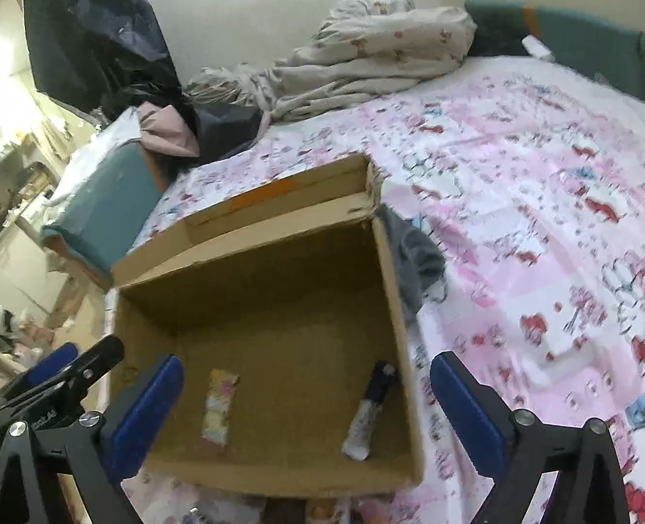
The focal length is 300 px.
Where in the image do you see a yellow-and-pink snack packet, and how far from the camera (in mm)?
(218, 406), 280 mm

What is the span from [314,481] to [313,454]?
0.219ft

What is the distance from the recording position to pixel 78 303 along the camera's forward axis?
1.714m

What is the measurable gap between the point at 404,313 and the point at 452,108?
1.709 ft

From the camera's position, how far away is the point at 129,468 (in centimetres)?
5.6

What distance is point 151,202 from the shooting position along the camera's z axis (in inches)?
30.38

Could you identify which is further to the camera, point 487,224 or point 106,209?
point 106,209

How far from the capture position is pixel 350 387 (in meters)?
0.259

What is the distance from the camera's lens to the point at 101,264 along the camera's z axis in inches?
20.29

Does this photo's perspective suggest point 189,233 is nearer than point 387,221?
No

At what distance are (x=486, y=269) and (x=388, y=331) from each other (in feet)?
0.433

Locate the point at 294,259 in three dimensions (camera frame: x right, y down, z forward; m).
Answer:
(-0.023, -0.002, 0.254)

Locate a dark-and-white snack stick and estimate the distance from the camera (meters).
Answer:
(370, 410), 0.233 meters

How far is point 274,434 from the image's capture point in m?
0.256

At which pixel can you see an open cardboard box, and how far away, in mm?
(269, 262), 254 mm

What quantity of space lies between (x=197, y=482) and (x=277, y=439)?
0.099 m

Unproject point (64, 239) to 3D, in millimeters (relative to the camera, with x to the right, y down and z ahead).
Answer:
(-509, -50, 434)

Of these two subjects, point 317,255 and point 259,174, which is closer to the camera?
point 317,255

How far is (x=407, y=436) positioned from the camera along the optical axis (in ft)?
0.713

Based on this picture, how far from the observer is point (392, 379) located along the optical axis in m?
0.245

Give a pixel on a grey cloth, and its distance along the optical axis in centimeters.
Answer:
[411,257], 30.9 centimeters
